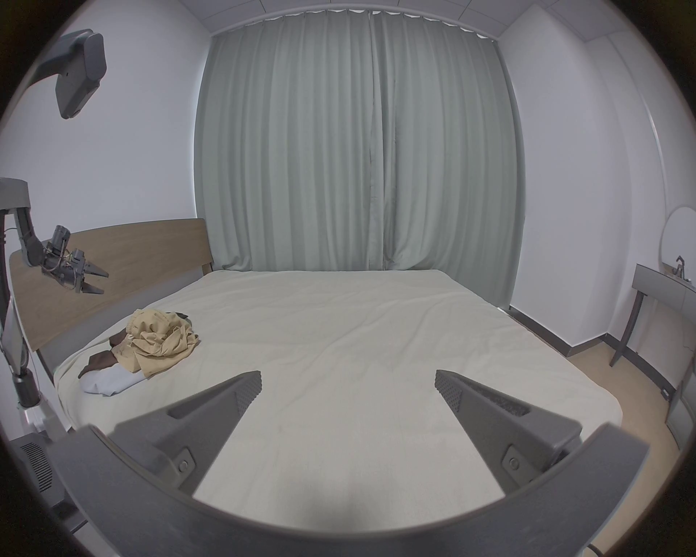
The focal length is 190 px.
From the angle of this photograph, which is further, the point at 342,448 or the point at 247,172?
the point at 247,172

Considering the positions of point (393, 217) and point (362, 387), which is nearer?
point (362, 387)

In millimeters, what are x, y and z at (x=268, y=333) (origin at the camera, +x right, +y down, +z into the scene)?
(-283, 196, 630)

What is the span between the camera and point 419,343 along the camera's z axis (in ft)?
1.862

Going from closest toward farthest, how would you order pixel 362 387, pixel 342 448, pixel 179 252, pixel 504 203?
pixel 342 448 → pixel 362 387 → pixel 179 252 → pixel 504 203

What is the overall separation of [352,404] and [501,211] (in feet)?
5.791

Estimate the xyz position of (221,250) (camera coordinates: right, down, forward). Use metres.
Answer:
(-1.065, -0.242, 1.399)

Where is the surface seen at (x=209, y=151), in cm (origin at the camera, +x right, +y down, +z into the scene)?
(-113.1, -104.5, 113.5)

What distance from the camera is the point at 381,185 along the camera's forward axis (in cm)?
125.2

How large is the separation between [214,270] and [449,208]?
6.636ft

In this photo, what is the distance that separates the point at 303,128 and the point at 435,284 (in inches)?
57.21

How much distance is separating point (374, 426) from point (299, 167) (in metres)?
1.511

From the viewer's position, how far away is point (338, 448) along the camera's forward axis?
0.884ft

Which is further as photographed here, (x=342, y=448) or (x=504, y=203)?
(x=504, y=203)

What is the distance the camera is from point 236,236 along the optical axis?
1.405 m

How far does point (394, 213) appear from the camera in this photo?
1.374m

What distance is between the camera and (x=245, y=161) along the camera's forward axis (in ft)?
3.966

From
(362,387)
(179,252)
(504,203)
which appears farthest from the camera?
(504,203)

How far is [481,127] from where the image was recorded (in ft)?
3.439

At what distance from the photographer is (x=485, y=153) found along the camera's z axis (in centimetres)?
112.2

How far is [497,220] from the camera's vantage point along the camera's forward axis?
1264mm

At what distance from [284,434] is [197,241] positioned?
5.209 feet

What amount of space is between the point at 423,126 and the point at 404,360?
156.1cm
